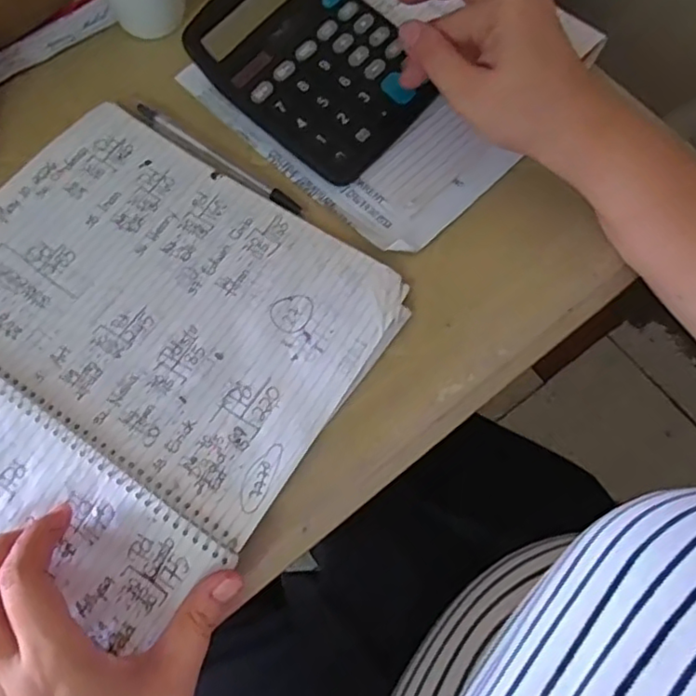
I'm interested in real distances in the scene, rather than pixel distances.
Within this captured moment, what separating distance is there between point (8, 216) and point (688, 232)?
1.298 ft

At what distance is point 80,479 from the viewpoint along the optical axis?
1.058 ft

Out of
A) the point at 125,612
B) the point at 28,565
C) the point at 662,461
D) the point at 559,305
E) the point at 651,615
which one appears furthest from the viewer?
the point at 662,461

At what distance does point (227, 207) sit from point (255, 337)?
90 mm

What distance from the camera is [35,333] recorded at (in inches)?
13.90

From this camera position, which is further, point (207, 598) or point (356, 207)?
point (356, 207)

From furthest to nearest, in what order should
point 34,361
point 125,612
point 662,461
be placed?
1. point 662,461
2. point 34,361
3. point 125,612

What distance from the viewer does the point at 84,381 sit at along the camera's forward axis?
1.134 ft

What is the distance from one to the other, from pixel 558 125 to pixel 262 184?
18.0 cm

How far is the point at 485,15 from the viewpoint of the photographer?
33.8cm

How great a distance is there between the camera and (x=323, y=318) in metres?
0.369

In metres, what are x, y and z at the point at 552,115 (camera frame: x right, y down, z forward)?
(0.112, -0.128, 0.347)

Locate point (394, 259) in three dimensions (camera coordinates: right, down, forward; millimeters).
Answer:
(28, -55, 383)

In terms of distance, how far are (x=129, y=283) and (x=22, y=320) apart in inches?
2.54

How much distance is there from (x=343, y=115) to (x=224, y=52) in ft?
0.283

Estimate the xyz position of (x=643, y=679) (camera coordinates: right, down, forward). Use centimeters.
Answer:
(10.3, 11.7, 22.8)

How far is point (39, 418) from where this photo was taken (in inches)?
12.93

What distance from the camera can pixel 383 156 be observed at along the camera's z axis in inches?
16.32

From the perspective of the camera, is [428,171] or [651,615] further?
[428,171]

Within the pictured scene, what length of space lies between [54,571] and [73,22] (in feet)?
1.247

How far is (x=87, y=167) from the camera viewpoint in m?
0.388

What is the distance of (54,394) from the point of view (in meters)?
0.340

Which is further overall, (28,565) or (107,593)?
(107,593)
